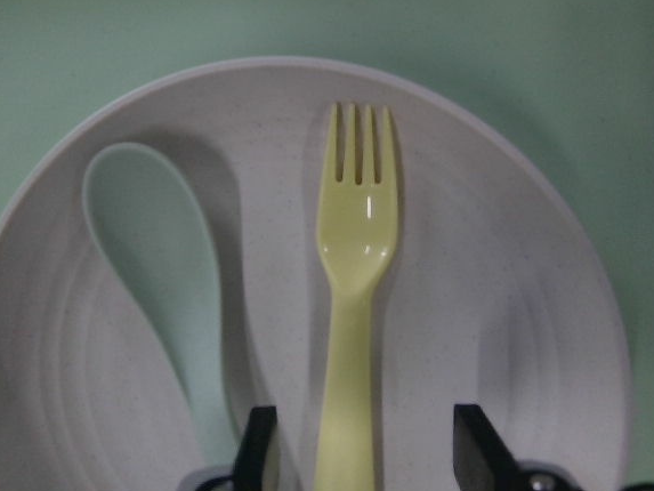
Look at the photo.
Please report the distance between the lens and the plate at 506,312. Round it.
about 0.17 m
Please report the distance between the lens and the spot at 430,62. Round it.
about 0.17 m
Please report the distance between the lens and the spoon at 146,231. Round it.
about 0.17 m
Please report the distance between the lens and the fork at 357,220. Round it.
about 0.17 m
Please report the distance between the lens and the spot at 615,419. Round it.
about 0.15 m
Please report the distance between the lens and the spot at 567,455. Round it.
about 0.16 m
